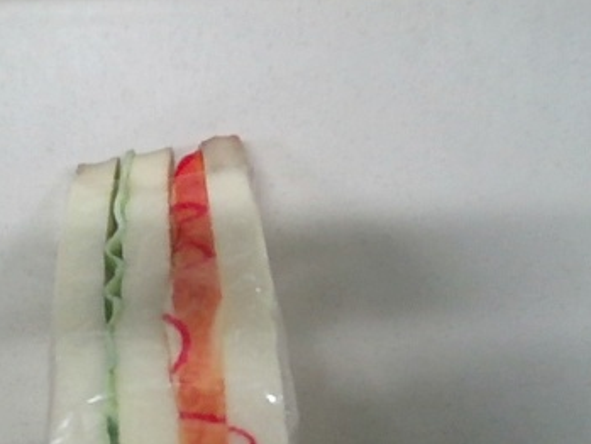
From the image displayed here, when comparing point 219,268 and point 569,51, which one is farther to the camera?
point 569,51

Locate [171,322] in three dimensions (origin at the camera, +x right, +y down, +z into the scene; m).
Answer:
(-0.026, 0.021, 0.134)

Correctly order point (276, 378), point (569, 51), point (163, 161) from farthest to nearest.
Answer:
point (569, 51)
point (163, 161)
point (276, 378)

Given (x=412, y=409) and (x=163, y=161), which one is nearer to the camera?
(x=163, y=161)

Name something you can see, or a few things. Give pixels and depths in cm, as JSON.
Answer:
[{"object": "tray", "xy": [500, 97], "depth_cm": 19.6}, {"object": "sandwich", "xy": [170, 436], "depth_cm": 11.9}]

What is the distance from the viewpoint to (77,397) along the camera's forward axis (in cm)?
12.3

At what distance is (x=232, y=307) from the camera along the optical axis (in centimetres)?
13.6

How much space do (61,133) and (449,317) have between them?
4.91 inches

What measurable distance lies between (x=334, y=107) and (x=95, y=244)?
7.8 centimetres

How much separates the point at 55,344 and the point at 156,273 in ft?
0.087

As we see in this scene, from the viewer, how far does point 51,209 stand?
0.180 meters

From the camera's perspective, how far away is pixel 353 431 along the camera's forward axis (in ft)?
0.657

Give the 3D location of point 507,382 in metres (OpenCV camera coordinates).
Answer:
(0.065, 0.050, 0.206)

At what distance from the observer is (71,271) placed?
0.146 m

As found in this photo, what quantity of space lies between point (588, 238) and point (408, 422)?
0.253ft

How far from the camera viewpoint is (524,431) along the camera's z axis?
0.209 meters

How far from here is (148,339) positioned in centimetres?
13.2

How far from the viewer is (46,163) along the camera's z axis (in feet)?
0.585
